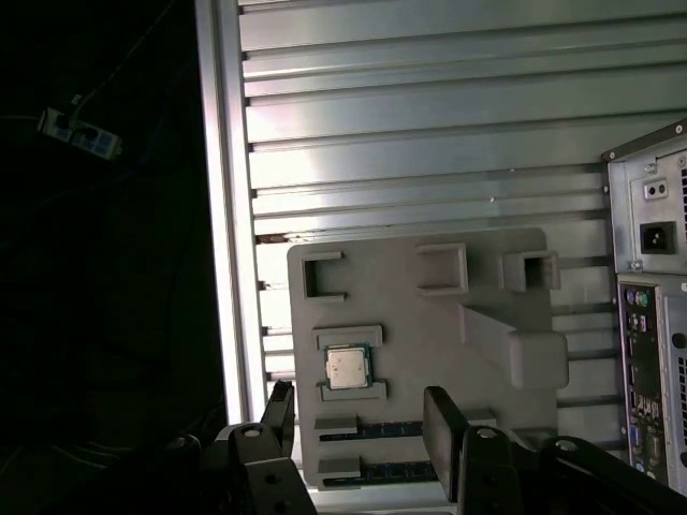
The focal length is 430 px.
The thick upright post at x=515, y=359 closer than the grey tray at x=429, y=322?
yep
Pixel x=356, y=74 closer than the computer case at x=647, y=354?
nope
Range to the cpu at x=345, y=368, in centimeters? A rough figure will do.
The camera is 35 centimeters from the cpu at x=345, y=368.
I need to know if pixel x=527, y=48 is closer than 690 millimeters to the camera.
yep
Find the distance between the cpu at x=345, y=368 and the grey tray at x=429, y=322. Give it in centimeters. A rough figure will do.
Around 8 centimeters.
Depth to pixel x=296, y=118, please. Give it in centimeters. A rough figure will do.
The camera is 37 centimeters from pixel x=296, y=118.
